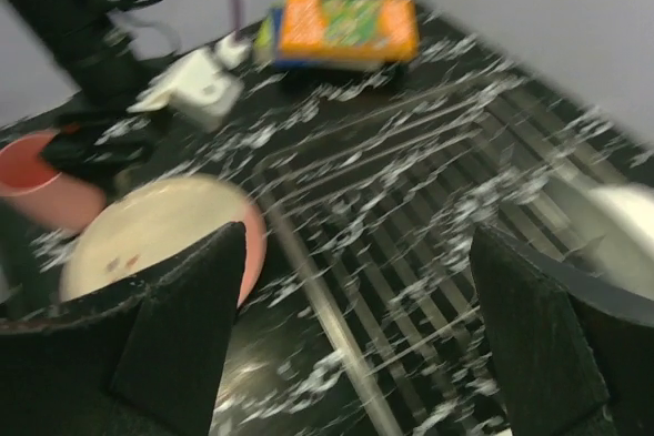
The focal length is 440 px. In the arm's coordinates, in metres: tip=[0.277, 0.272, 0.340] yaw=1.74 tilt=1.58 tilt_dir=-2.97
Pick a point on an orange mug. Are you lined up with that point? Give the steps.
Orange mug: pixel (56, 200)
Spot straight below the gripper: (351, 423)
Offset right in the picture ≈ -0.307 m
Offset up in the picture ≈ 0.187 m
Picture right, in the arm's axes = (cos(yaw), sin(yaw)) = (cos(1.74), sin(1.74)) = (-0.168, 0.986)
Picture up, in the arm's axes = (-sin(yaw), cos(yaw)) = (-0.986, -0.168)
Move = offset right · picture right + offset up · picture up = -0.307 · (-0.168, 0.986) + 0.187 · (-0.986, -0.168) = (-0.133, -0.334) m
New position = tip + move = (0.277, 0.272) + (-0.133, -0.334) = (0.144, -0.062) m
Length of the move = √((-0.133)² + (-0.334)²) = 0.360 m
Lined up (within 0.02 m)? 0.360 ≥ 0.02, so no
